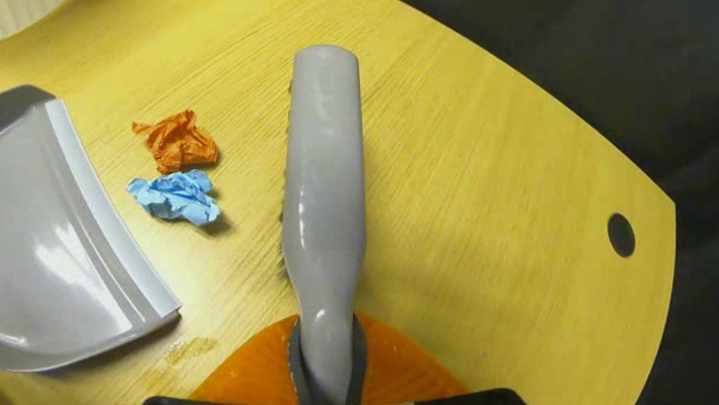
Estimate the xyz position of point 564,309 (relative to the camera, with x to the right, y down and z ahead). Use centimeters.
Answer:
(15.3, 9.4, 23.4)

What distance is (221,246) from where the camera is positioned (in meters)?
0.188

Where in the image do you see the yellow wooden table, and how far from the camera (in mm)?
(485, 172), 267 mm

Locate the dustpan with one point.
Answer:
[17,241]

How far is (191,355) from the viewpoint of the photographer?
0.160 meters

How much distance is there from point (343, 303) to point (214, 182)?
0.435 ft

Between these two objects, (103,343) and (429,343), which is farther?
(429,343)

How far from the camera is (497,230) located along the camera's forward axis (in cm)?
24.6

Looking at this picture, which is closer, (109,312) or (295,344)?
(295,344)

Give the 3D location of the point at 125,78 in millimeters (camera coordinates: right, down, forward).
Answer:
(-168, -97, 210)

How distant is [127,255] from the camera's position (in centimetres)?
16.7

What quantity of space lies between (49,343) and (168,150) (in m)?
0.149

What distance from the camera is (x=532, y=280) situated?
0.237m

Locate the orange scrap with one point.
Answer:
(177, 139)

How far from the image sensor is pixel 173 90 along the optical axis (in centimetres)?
21.7

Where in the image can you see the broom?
[322, 172]

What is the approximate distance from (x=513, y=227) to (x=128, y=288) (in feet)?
0.823

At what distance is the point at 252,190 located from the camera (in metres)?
0.207

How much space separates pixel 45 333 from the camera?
13.3 cm

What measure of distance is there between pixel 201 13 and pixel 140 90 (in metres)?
0.112

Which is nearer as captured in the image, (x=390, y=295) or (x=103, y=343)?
(x=103, y=343)
